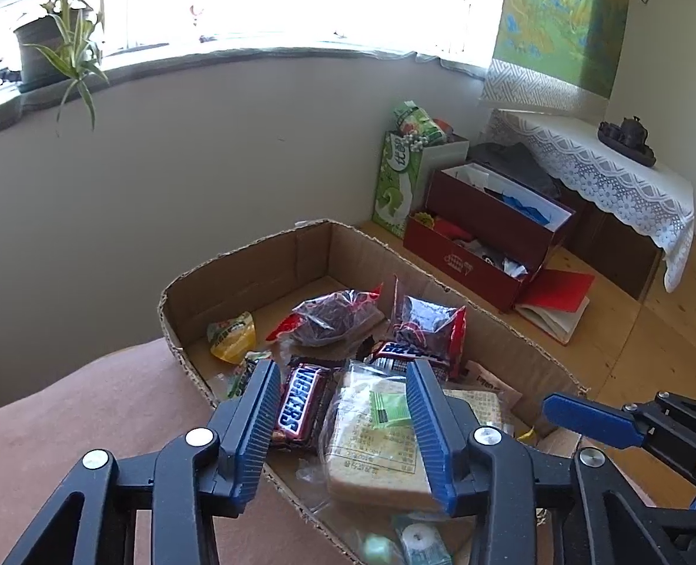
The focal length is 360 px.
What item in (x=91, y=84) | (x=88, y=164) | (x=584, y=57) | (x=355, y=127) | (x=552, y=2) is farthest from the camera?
(x=584, y=57)

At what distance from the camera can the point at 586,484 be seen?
56 mm

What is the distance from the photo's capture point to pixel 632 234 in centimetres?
102.4

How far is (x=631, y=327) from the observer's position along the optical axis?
715 mm

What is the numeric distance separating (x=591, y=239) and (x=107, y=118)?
1.493 meters

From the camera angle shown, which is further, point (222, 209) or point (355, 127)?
point (355, 127)

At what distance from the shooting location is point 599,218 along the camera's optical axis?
1092 millimetres

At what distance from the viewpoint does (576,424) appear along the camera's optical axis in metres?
0.147

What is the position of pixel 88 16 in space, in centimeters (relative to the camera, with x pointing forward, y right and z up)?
(29.9, -36.1, 36.8)

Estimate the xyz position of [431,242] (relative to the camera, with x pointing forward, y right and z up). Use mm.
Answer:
(789, 186, 88)

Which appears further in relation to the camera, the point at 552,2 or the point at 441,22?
the point at 441,22

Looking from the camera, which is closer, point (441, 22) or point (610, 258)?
point (610, 258)

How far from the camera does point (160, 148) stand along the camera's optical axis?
511mm

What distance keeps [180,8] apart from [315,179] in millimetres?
874

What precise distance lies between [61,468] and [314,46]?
708mm

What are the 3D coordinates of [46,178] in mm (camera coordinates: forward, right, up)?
(399, -466, 159)

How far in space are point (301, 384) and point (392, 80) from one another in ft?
2.378

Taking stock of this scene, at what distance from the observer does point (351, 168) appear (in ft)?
2.639

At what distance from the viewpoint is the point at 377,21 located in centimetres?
136.7

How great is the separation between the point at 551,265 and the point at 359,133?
610mm

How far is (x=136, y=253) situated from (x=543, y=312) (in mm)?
806

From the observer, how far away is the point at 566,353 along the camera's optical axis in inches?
25.02

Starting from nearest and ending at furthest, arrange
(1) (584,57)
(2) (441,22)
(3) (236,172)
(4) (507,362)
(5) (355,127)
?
(4) (507,362) → (3) (236,172) → (5) (355,127) → (1) (584,57) → (2) (441,22)
